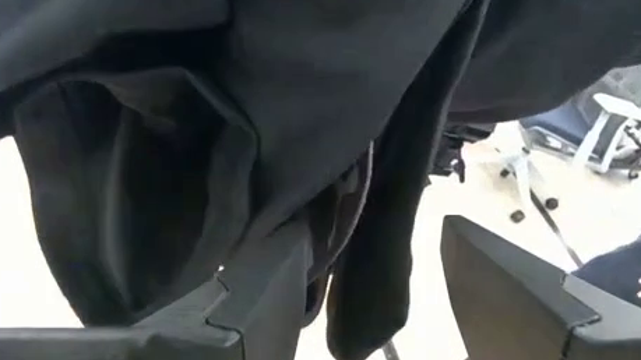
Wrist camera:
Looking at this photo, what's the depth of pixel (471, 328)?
9.0 cm
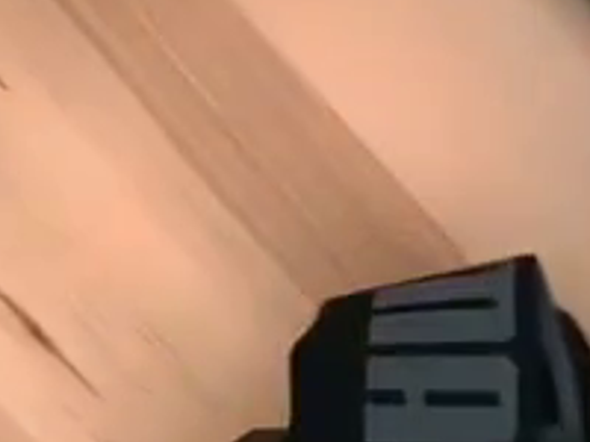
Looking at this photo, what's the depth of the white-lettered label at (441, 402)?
14.5 cm
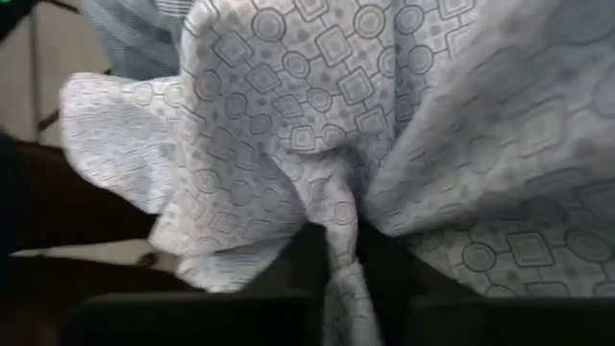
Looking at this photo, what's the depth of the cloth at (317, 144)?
9.7 cm
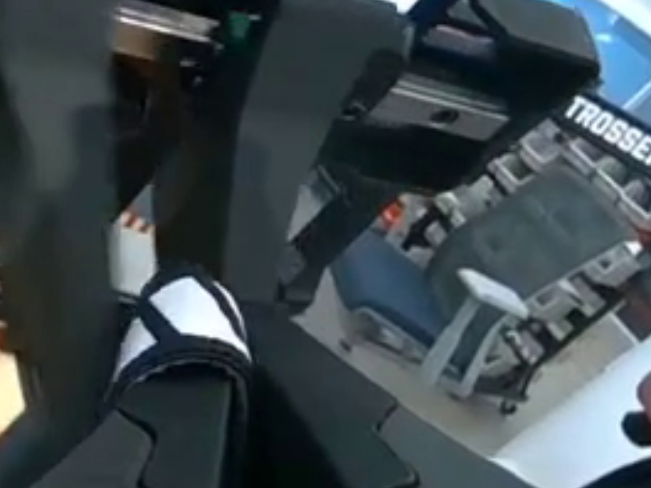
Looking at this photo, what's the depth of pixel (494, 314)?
226.9 cm
